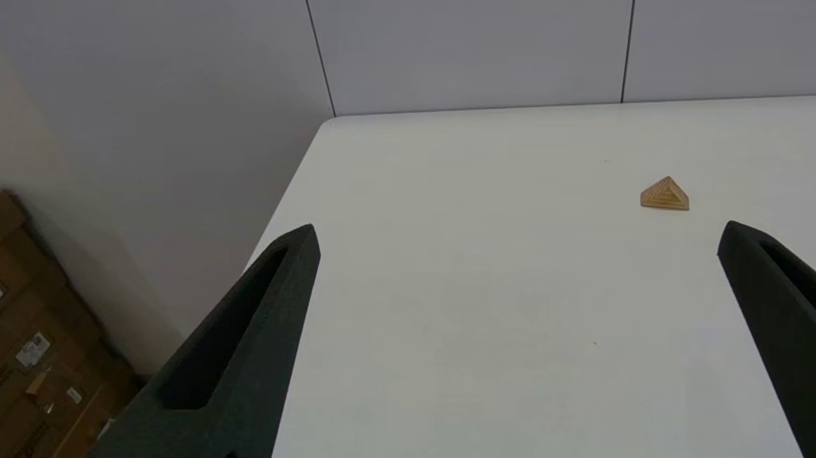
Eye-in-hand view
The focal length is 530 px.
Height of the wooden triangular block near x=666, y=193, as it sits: 2 cm.
